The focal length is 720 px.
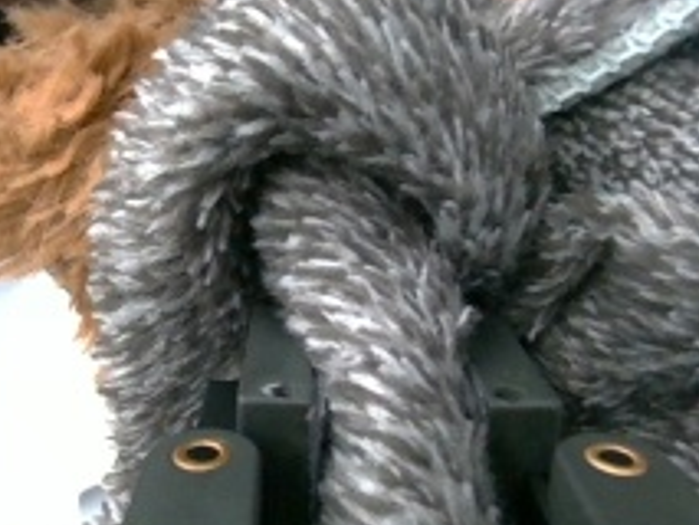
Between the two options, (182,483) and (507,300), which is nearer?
(182,483)

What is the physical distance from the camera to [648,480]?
0.223 ft

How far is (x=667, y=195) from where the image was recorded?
0.320 ft

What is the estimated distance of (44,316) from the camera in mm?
305

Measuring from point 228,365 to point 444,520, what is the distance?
0.04 metres

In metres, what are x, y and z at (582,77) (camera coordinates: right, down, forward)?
(0.033, -0.026, 0.105)

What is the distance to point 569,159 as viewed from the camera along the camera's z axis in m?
0.10

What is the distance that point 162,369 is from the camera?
0.307 feet

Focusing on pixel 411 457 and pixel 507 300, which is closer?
pixel 411 457

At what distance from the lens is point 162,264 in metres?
0.09

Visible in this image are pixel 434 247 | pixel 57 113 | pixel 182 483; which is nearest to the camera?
pixel 182 483

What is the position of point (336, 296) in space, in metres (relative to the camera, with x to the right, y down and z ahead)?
(-0.002, 0.004, 0.085)

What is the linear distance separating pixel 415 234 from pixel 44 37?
10.4cm

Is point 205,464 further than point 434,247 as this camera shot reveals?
No

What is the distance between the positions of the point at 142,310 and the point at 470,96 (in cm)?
4.9

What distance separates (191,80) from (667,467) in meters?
0.07

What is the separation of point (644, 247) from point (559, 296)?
0.040 feet

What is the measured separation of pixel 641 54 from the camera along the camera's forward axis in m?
0.10

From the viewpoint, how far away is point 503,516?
0.258 ft

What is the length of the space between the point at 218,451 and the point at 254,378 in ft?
0.04

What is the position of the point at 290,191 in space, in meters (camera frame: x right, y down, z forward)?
(-0.008, -0.009, 0.090)

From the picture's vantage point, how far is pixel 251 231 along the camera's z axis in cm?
9.3

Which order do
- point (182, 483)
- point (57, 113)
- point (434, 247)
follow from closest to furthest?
1. point (182, 483)
2. point (434, 247)
3. point (57, 113)
